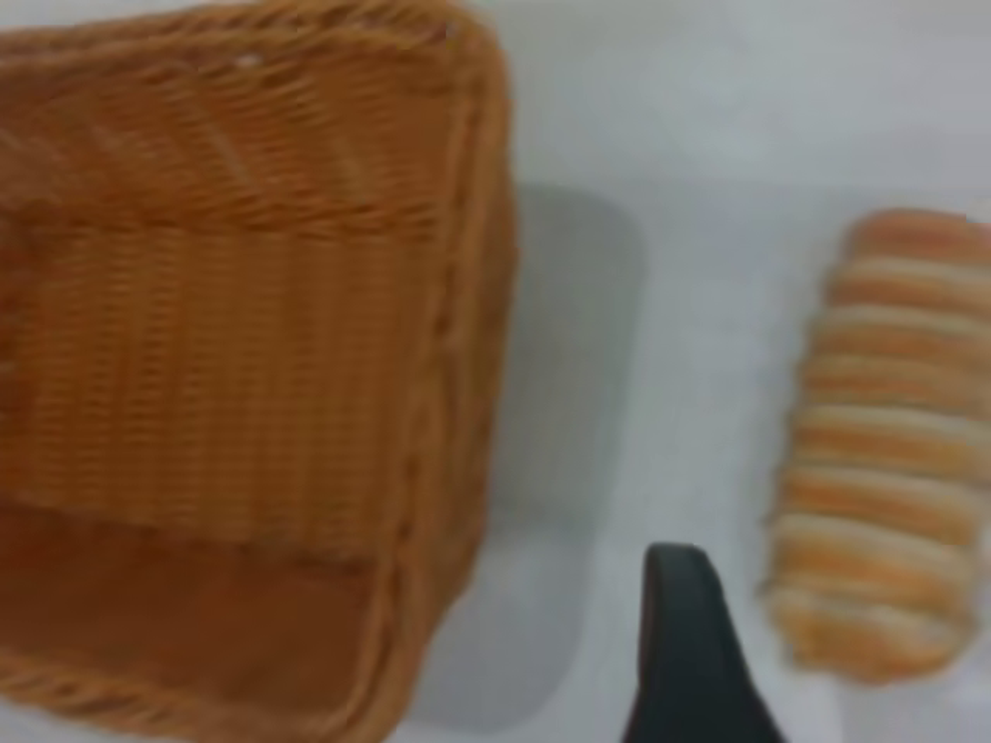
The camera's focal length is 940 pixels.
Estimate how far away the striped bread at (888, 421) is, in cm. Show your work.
Actual span ≈ 13.7 cm
Opposite edges: (859, 680), (913, 211)
Span in pixels = √((913 − 859)² + (680 − 211)²) = 472 px
Distance from the camera = focal length × actual span / span in pixels = 940 × 13.7 / 472 = 27.3 cm
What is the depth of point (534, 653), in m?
0.329
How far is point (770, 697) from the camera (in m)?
0.300
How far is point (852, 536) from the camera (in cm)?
26.3
